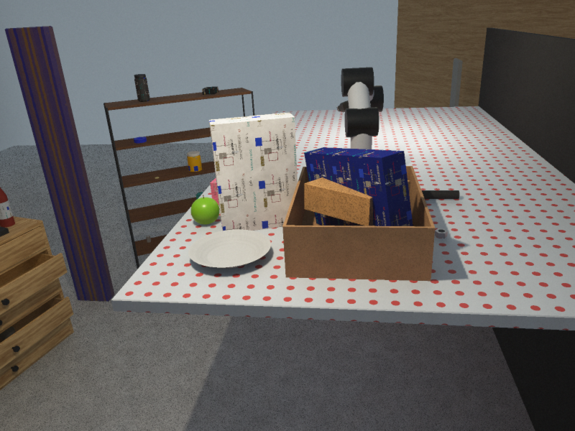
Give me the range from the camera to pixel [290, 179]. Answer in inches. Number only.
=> 47.0
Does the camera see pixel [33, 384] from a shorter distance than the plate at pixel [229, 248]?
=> No.
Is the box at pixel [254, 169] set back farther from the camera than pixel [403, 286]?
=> Yes.
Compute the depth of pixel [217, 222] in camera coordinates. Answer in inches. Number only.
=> 50.7
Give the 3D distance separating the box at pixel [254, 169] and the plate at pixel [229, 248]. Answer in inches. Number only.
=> 8.1
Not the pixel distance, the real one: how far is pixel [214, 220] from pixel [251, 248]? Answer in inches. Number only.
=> 7.8
